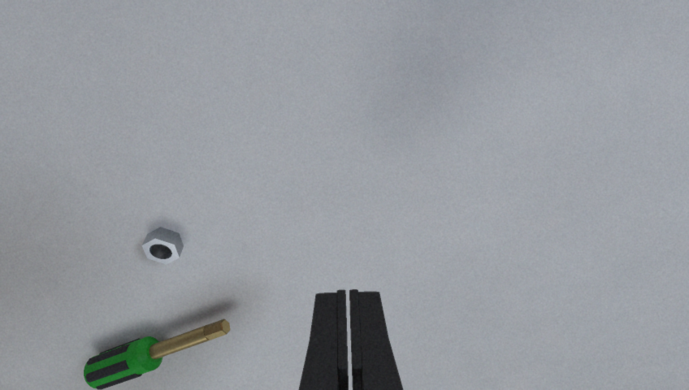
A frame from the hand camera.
**Question:** Which is the closer of the two, the screwdriver at (144, 355) or the nut at (162, 250)?
**Answer:** The nut

**Question:** Which is the closer of the two, the surface at (283, 273) or the surface at (218, 181)?
**Answer:** The surface at (218, 181)

**Question:** Which is the closer of the two, the surface at (332, 180) or the surface at (24, 266)?
**Answer:** The surface at (332, 180)

**Question:** What's the 3D distance the nut at (162, 250) to the screwdriver at (144, 355)? No need to be exact.
**Answer:** 65 millimetres

